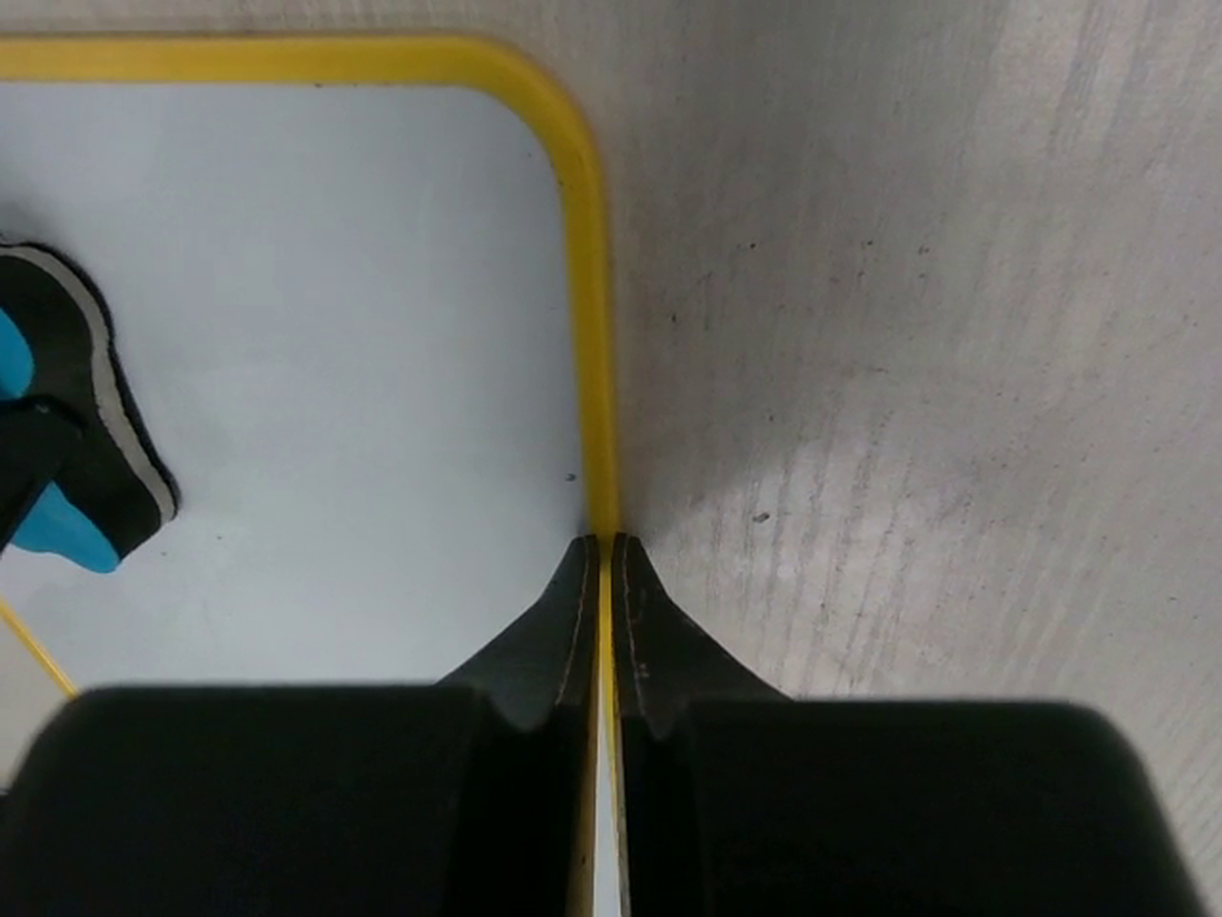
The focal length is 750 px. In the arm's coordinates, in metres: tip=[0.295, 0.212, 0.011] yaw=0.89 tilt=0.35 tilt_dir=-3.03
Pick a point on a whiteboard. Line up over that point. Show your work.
Whiteboard: pixel (325, 262)
Going straight down, the gripper lands at: (612, 540)
Gap right in the image ≈ -0.051 m
Gap up in the image ≈ 0.055 m
Image right, in the arm's axes = (cos(yaw), sin(yaw)) = (cos(0.89), sin(0.89)) = (0.629, 0.777)
Image up, in the arm's axes = (-sin(yaw), cos(yaw)) = (-0.777, 0.629)
Move = gap right × image right + gap up × image up = -0.051 × (0.629, 0.777) + 0.055 × (-0.777, 0.629) = (-0.075, -0.005) m
Target = tip + move = (0.295, 0.212) + (-0.075, -0.005) = (0.220, 0.207) m
Distance to move = √((-0.075)² + (-0.005)²) = 0.075 m
Lined up already (within 0.02 m)? 0.075 ≥ 0.02, so no
